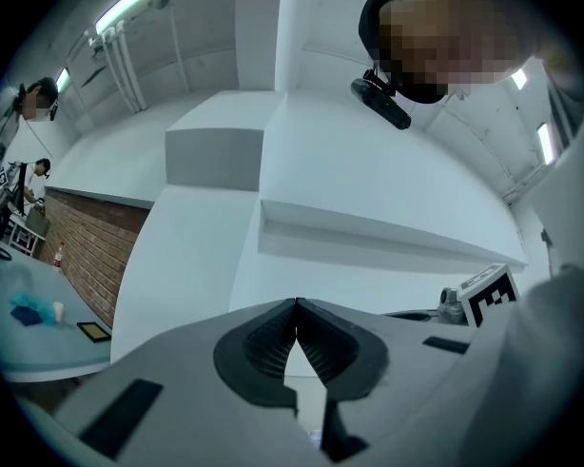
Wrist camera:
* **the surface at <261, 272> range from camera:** 52.0 centimeters
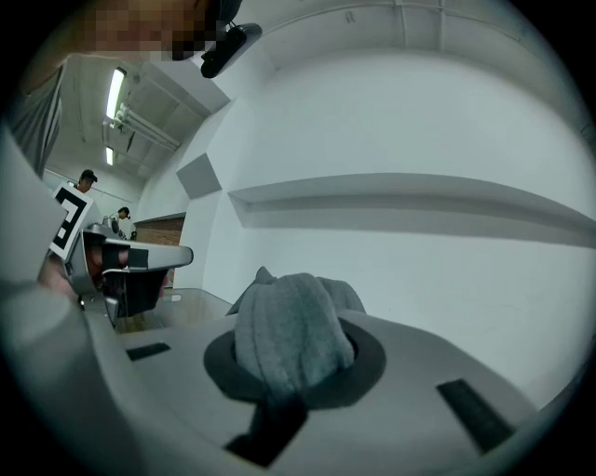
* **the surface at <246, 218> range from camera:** 75.7 centimeters
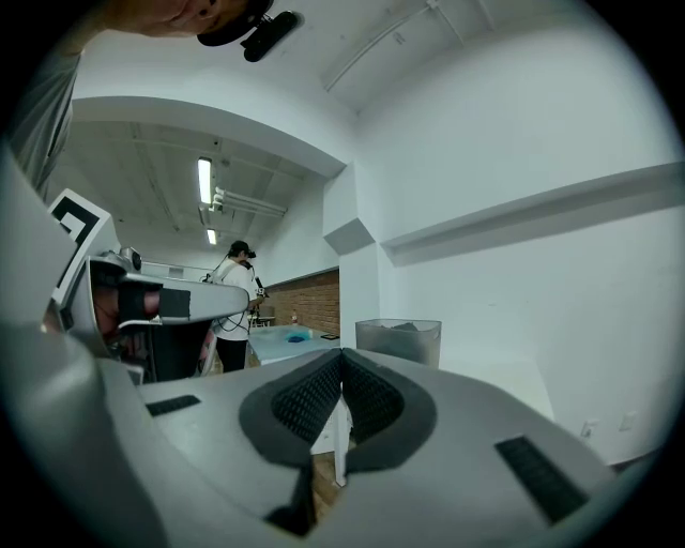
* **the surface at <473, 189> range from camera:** 57.6 centimeters
